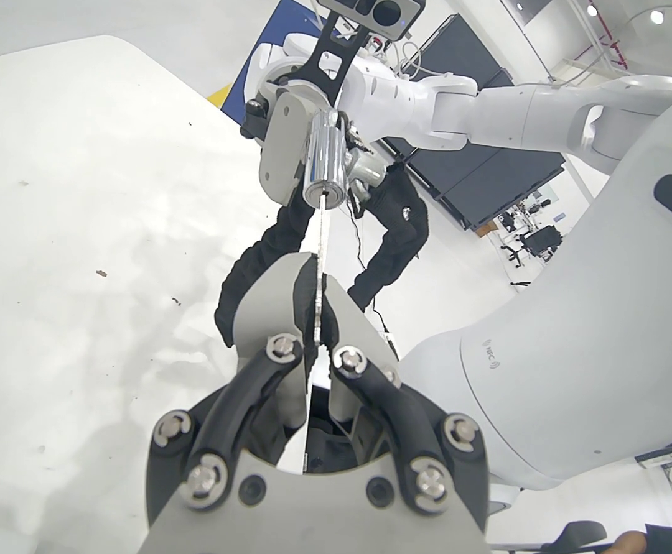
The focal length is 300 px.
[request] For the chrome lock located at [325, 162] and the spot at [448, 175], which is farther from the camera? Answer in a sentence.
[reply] Between the chrome lock located at [325, 162] and the spot at [448, 175], the greater distance from the camera belongs to the spot at [448, 175].
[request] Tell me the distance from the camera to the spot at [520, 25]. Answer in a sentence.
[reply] Seen from the camera, the spot at [520, 25] lies at a depth of 491.5cm.
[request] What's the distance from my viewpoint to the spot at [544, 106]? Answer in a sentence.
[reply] Looking through the camera, the spot at [544, 106] is about 42.9cm away.
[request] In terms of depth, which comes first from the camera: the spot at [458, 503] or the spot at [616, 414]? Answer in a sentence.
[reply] Comparing how far the spot at [458, 503] and the spot at [616, 414] are from the camera, the nearer is the spot at [458, 503].
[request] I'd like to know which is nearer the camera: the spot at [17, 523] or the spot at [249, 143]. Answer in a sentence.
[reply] Comparing the spot at [17, 523] with the spot at [249, 143], the nearer to the camera is the spot at [17, 523].
